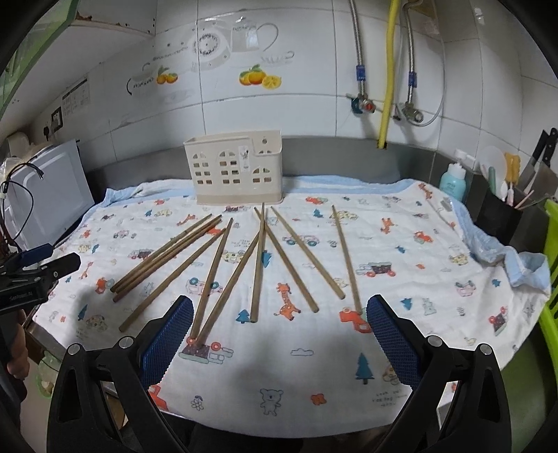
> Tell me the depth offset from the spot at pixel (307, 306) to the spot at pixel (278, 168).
roughly 160 millimetres
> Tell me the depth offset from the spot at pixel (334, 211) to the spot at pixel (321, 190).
roughly 87 millimetres
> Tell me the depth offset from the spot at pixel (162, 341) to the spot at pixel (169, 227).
roughly 316 millimetres
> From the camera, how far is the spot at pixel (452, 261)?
roughly 268 millimetres
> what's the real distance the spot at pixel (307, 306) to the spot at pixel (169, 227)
roughly 307 millimetres
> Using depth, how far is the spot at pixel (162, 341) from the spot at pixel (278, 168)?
roughly 372 millimetres
